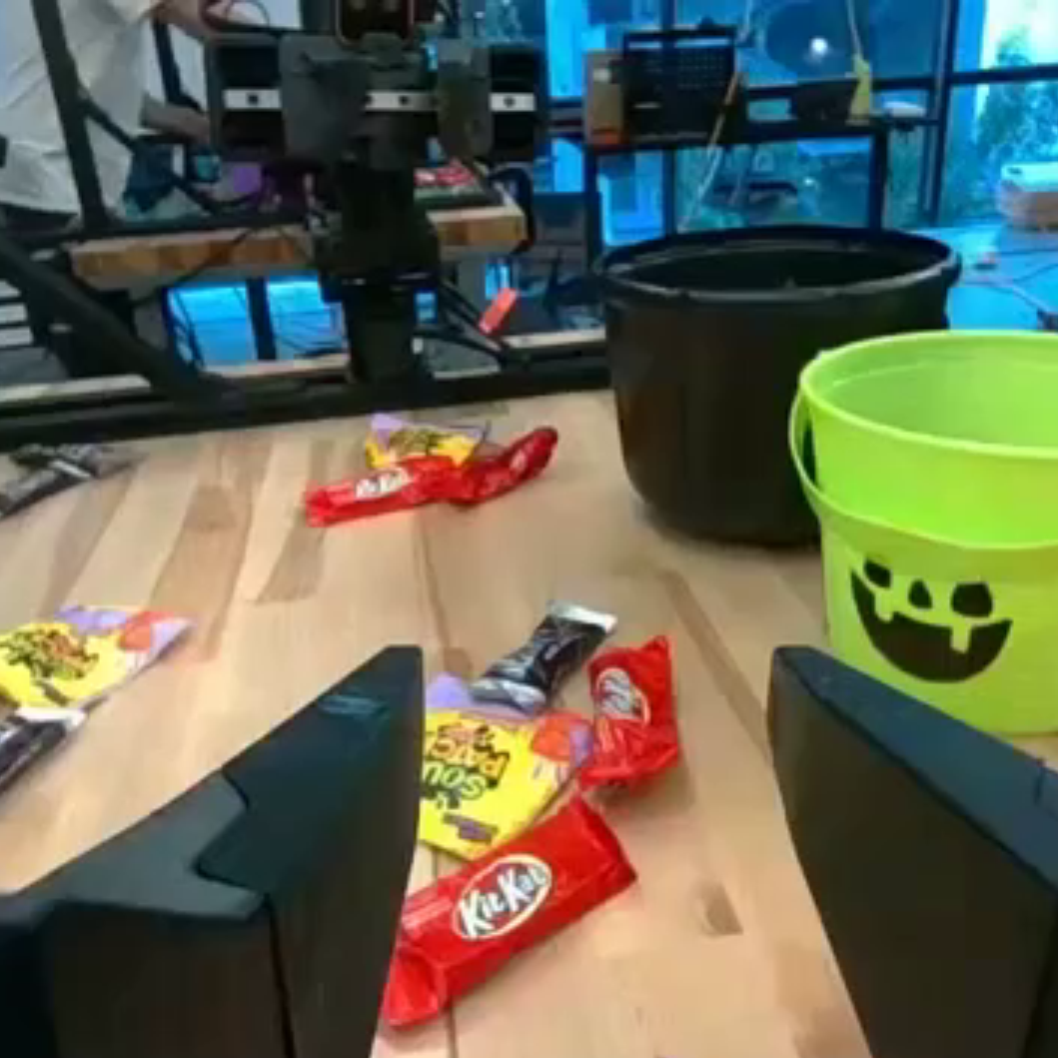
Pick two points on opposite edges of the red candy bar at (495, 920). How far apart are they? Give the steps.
Real span ≈ 2.8 cm
Edge pixels: (462, 872), (516, 951)
Span in the image = √((516 - 462)² + (951 - 872)²) = 96 px
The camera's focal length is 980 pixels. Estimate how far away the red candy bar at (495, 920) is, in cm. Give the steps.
Distance from the camera = focal length × real span / span in the image = 980 × 2.8 / 96 = 28.6 cm
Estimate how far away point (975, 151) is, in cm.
417.0
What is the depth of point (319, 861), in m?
0.067
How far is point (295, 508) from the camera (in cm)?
57.8
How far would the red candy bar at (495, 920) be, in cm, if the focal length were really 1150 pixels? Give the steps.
Distance from the camera = focal length × real span / span in the image = 1150 × 2.8 / 96 = 33.5 cm
